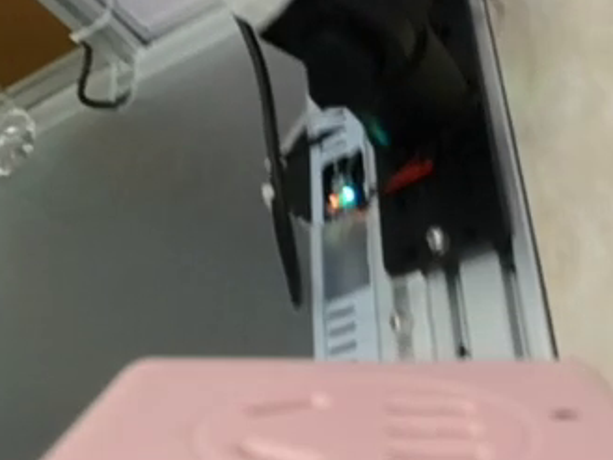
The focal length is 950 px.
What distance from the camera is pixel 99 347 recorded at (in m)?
0.610

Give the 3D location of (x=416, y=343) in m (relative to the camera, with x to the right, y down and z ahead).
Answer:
(0.055, 0.057, 0.474)

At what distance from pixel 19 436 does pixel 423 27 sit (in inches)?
14.70

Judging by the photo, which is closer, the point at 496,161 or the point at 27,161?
the point at 496,161

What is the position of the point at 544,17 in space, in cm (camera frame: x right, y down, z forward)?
(13.9, -12.4, 53.7)

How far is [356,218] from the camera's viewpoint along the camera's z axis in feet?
1.772

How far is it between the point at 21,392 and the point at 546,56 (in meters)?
0.408

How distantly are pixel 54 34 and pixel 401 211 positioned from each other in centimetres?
118.5

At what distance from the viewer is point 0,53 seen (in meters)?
1.581

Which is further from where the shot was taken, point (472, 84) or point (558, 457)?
point (472, 84)

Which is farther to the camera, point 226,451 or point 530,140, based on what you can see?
point 530,140

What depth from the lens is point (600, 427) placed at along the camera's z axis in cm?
8.9

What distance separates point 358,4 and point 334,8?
0.011 m

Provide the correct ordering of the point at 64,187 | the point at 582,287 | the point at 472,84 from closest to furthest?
1. the point at 582,287
2. the point at 472,84
3. the point at 64,187

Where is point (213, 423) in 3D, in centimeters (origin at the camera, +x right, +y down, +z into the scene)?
(-0.9, 1.9, 9.0)

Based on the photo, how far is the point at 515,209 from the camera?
0.484m

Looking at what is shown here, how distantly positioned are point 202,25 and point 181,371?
659 millimetres

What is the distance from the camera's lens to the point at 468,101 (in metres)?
0.520

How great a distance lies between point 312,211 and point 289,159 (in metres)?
0.049

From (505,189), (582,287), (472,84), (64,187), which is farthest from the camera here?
(64,187)

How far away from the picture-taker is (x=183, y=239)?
0.616 metres

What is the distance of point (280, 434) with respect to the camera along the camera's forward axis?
0.088 meters

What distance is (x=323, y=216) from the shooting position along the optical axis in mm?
559
